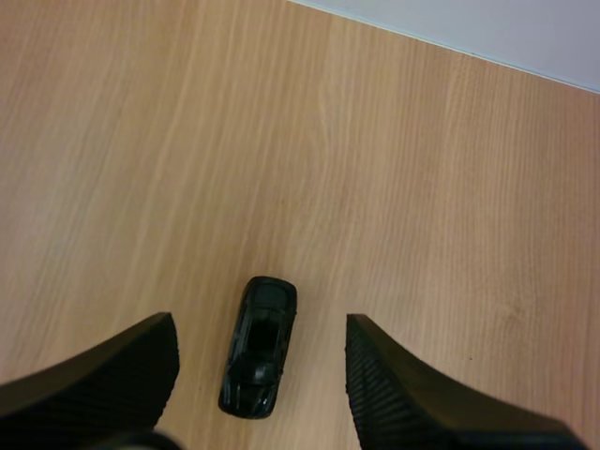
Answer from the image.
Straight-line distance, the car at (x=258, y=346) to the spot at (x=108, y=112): 150 mm.
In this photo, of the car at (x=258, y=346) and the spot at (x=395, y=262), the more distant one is the spot at (x=395, y=262).
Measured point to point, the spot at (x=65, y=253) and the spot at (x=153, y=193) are 53 mm apart.
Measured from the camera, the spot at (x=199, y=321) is 188 mm away.
